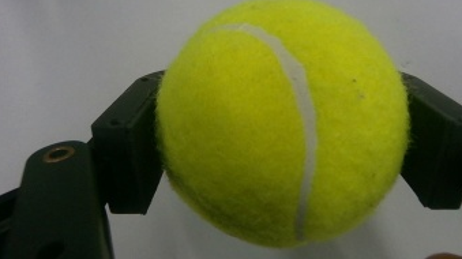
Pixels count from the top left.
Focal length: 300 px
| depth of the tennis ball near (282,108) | 62mm |
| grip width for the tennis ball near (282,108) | 60mm |
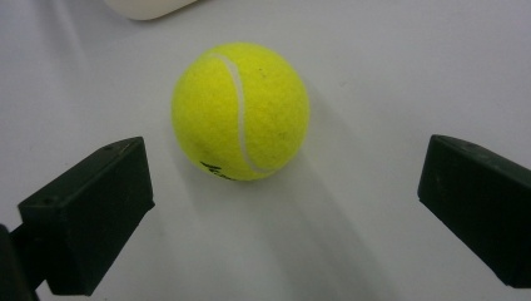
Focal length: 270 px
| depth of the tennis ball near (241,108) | 107mm |
